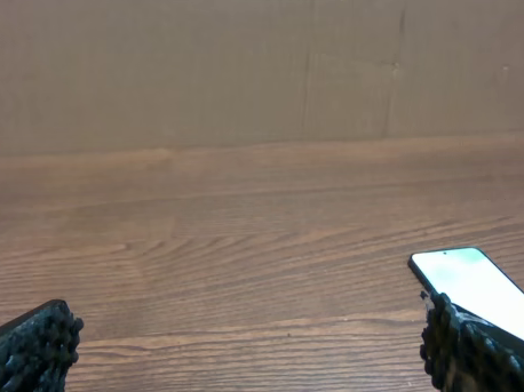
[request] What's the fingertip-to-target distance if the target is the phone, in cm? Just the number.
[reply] 31.4
